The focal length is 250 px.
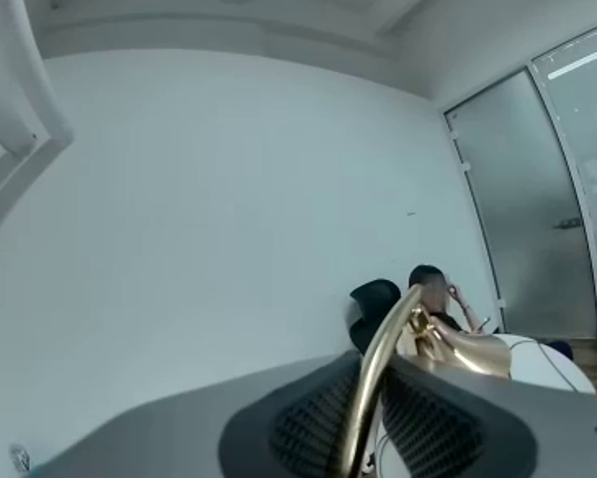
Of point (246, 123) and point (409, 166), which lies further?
point (409, 166)

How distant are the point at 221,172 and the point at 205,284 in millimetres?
520

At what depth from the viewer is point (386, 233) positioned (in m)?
1.571

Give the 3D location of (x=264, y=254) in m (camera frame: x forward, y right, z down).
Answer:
(1.209, -0.165, 0.074)

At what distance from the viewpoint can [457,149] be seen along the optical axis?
218.5cm

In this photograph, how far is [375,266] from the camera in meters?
1.479

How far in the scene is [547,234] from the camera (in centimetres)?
156.8

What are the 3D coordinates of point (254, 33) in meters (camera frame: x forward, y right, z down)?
(1.532, -0.407, -1.481)

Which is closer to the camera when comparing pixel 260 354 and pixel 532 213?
pixel 260 354

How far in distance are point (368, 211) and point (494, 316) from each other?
197.6 centimetres

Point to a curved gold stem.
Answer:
[372, 383]

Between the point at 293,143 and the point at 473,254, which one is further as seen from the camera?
the point at 473,254

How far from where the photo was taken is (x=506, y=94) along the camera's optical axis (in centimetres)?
160.6

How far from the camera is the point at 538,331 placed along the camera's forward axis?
5.639 ft

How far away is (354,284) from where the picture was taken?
4.568 feet

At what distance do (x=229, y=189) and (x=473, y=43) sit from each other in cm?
270.7

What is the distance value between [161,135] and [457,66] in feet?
8.896

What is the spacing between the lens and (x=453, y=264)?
1851mm
